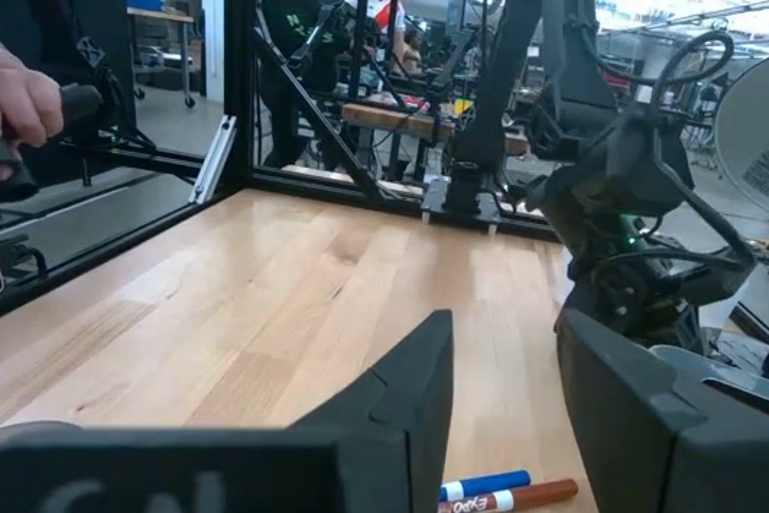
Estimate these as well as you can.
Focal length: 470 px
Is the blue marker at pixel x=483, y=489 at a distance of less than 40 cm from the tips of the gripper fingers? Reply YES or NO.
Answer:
YES
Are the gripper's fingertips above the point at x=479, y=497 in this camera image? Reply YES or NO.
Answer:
YES
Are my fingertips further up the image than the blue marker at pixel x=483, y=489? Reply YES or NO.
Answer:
YES
